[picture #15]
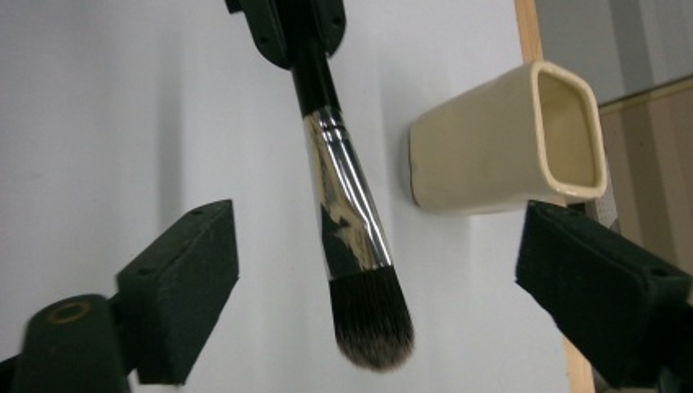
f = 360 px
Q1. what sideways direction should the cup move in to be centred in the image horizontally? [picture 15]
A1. left

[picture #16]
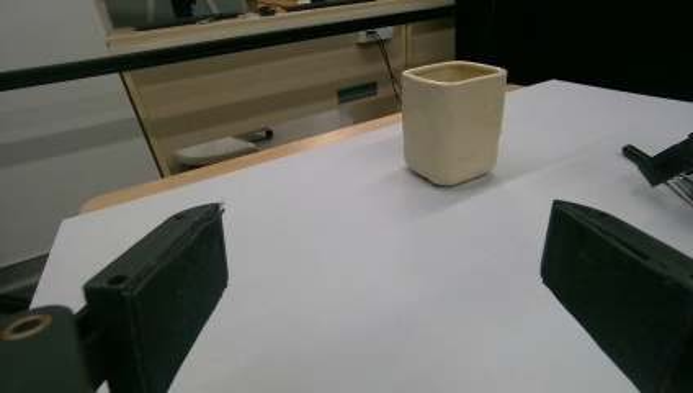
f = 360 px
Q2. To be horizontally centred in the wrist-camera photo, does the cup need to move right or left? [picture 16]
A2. left

